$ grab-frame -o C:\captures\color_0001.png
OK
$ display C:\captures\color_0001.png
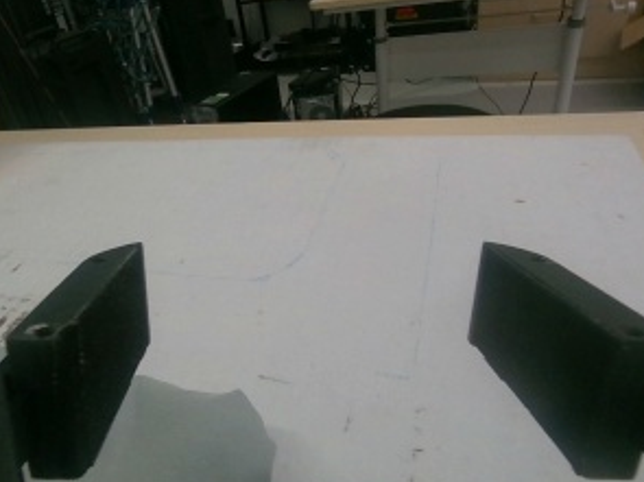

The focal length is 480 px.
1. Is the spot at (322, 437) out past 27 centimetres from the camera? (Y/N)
N
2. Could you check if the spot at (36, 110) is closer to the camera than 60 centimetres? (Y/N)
N
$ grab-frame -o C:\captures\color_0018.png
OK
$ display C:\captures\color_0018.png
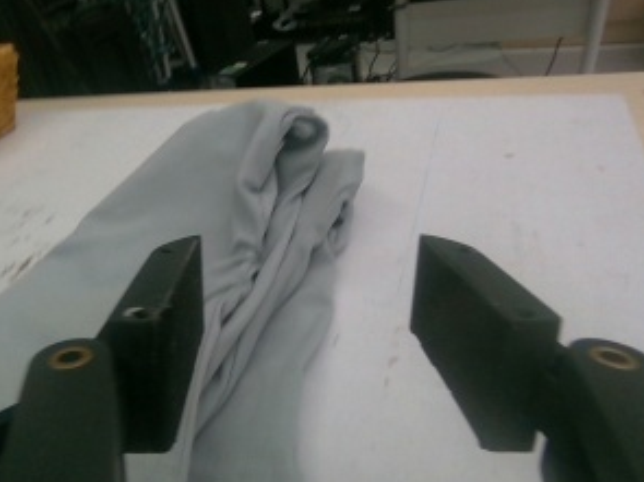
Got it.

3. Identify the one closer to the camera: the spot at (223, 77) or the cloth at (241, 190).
the cloth at (241, 190)
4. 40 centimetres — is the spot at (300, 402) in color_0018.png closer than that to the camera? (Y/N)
Y
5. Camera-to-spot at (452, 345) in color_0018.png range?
It's 9.0 centimetres away.
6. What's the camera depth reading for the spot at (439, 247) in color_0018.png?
It's roughly 9.8 centimetres from the lens.
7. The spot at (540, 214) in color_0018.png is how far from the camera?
28.0 centimetres or so.
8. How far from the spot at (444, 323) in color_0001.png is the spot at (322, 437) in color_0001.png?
About 8.2 centimetres apart.
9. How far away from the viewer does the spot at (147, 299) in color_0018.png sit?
7.7 centimetres or so.
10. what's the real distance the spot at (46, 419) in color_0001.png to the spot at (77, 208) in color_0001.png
My estimate is 35.6 centimetres.
